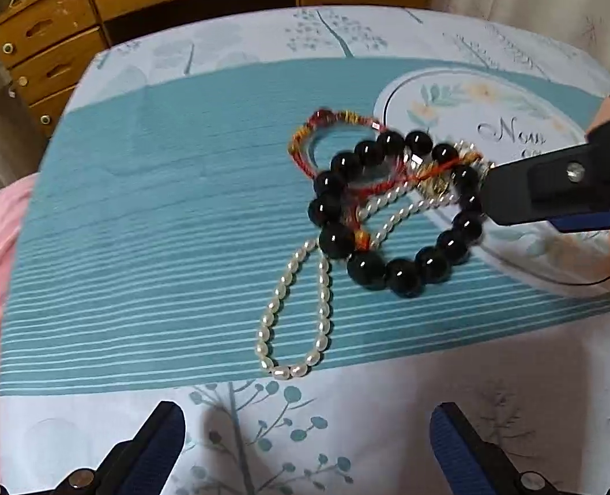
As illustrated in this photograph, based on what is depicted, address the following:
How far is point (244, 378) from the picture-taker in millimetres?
130

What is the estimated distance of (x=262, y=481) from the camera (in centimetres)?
10.9

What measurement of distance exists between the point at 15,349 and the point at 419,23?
0.429m

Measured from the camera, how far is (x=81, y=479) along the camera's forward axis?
6.0 centimetres

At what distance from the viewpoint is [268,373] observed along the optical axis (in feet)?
0.429

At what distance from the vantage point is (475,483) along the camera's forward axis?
2.67 inches

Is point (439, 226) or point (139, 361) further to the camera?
point (439, 226)

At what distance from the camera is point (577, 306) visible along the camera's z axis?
0.469 feet

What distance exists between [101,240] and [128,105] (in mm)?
128

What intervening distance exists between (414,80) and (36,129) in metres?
1.179

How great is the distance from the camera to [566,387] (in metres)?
0.122

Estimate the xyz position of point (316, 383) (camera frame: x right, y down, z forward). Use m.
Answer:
(0.005, 0.052, 0.129)

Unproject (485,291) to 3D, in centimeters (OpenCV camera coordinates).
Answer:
(8.3, 1.8, 14.8)

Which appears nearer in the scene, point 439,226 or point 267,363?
point 267,363

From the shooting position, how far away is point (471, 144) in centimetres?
20.0

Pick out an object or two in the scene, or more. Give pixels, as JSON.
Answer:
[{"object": "white pearl strand", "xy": [297, 314]}, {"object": "black bead bracelet", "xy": [396, 210]}, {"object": "red cord bracelet", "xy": [334, 135]}]

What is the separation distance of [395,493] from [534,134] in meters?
0.247

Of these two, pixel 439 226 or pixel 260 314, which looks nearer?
pixel 260 314
